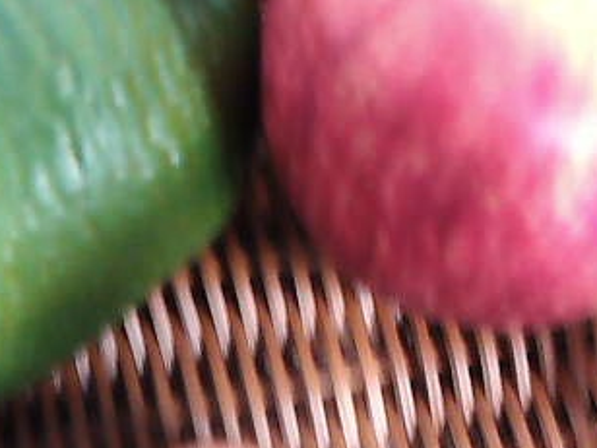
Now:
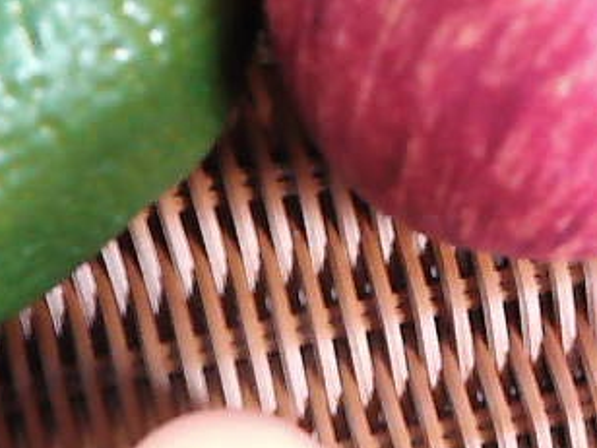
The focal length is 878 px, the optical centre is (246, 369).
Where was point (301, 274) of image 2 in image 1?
[294, 341]
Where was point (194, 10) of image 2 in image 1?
[205, 136]
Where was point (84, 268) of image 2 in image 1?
[109, 336]
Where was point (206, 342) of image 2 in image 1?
[212, 399]
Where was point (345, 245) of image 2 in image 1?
[333, 316]
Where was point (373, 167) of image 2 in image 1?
[351, 257]
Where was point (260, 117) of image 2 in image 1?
[260, 209]
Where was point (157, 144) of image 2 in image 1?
[176, 238]
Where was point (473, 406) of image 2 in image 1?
out of view
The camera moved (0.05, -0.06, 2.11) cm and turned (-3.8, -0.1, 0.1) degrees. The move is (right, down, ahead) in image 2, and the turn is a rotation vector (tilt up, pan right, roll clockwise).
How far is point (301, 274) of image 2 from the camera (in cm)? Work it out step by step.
Match in image 1: (294, 341)
Lens distortion: small
Corrected for the turn = (294, 341) rotated by (3.8, 0.1, -0.1) degrees = (296, 282)
Disparity in y = 282 − 274 = 8 px, too small to triangulate
Depth ≈ 13.6 cm
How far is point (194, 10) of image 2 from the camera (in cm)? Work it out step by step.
Match in image 1: (205, 136)
Lens distortion: small
Corrected for the turn = (205, 136) rotated by (3.8, 0.1, -0.1) degrees = (205, 73)
Disparity in y = 73 − 10 = 63 px
Pixels from centre = 73 − 369 = -296 px
Depth = (focal length × move down − pixels from centre × move ahead) / disparity = (878 × (-0.06) − (-296) × 2.11) / 63 = (-52.68 − (-624.56)) / 63 = 571.88 / 63 = 9.1 cm
